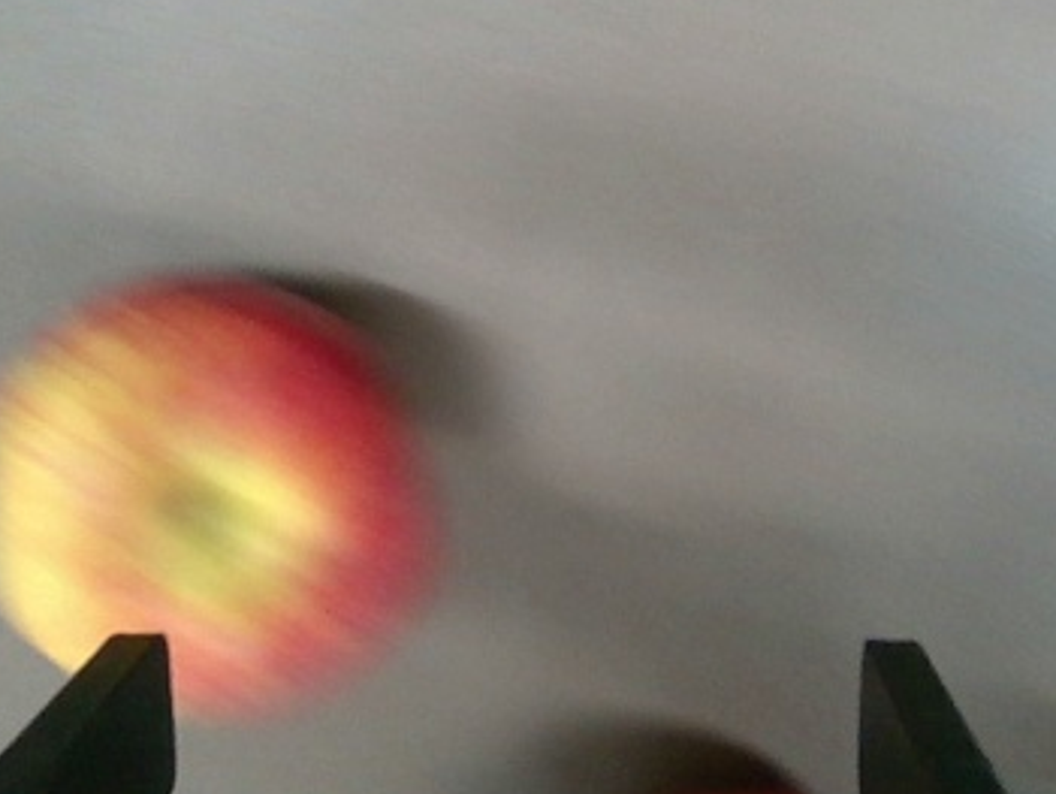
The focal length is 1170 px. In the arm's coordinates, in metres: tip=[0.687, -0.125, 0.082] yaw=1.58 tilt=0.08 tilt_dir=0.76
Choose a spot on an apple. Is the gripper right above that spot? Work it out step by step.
Apple: at (194, 460)
Going straight down, the gripper lands at: (519, 494)
Error right in the image ≈ -0.051 m
Error up in the image ≈ 0.028 m
Image right, in the arm's axes = (cos(yaw), sin(yaw)) = (cos(1.58), sin(1.58)) = (-0.009, 1.000)
Image up, in the arm's axes = (-sin(yaw), cos(yaw)) = (-1.000, -0.009)
Move = error right × image right + error up × image up = -0.051 × (-0.009, 1.000) + 0.028 × (-1.000, -0.009) = (-0.028, -0.051) m
Target = tip + move = (0.687, -0.125) + (-0.028, -0.051) = (0.659, -0.176) m
Length of the move = √((-0.028)² + (-0.051)²) = 0.058 m
Lined up (within 0.02 m)? 0.058 ≥ 0.02, so no
